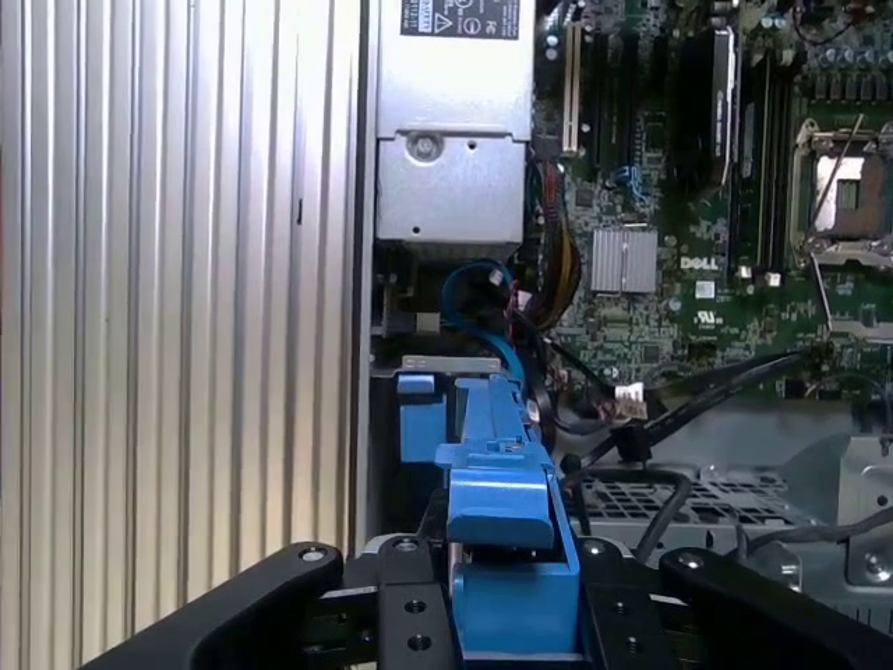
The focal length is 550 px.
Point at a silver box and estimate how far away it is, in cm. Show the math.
Pixel: (454, 94)
Endpoints: (377, 127), (529, 130)
Span in pixels = sqrt((529 - 377)**2 + (130 - 127)**2) = 152 px
Real span ~ 6.4 cm
Distance from the camera = focal length * real span / span in pixels = 550 * 6.4 / 152 = 23.2 cm
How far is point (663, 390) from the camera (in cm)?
38.1
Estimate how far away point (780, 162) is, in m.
0.365
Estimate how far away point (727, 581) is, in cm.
9.9
